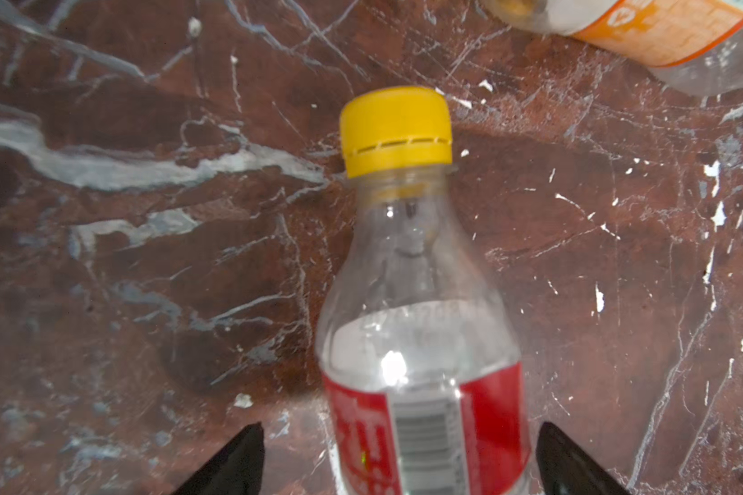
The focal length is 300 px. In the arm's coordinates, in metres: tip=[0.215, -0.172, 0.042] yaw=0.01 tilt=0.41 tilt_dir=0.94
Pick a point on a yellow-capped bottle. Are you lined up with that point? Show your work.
Yellow-capped bottle: pixel (418, 374)
Where the gripper would land: (396, 444)
Error right in the image ≈ -0.002 m
Error up in the image ≈ 0.032 m
Image right, in the arm's axes = (cos(yaw), sin(yaw)) = (cos(0.01), sin(0.01)) = (1.000, 0.010)
Image up, in the arm's axes = (-sin(yaw), cos(yaw)) = (-0.010, 1.000)
Move = error right × image right + error up × image up = -0.002 × (1.000, 0.010) + 0.032 × (-0.010, 1.000) = (-0.002, 0.032) m
Goal = tip + move = (0.215, -0.172) + (-0.002, 0.032) = (0.213, -0.140) m
Length of the move = √((-0.002)² + 0.032²) = 0.032 m
Lined up (within 0.02 m)? 0.032 ≥ 0.02, so no
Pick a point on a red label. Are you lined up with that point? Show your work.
Red label: pixel (492, 422)
Where the gripper would land: (396, 444)
Error right in the image ≈ 0.015 m
Error up in the image ≈ 0.021 m
Image right, in the arm's axes = (cos(yaw), sin(yaw)) = (cos(0.01), sin(0.01)) = (1.000, 0.010)
Image up, in the arm's axes = (-sin(yaw), cos(yaw)) = (-0.010, 1.000)
Move = error right × image right + error up × image up = 0.015 × (1.000, 0.010) + 0.021 × (-0.010, 1.000) = (0.015, 0.021) m
Goal = tip + move = (0.215, -0.172) + (0.015, 0.021) = (0.230, -0.151) m
Length of the move = √(0.015² + 0.021²) = 0.026 m
Lined up (within 0.02 m)? 0.026 ≥ 0.02, so no
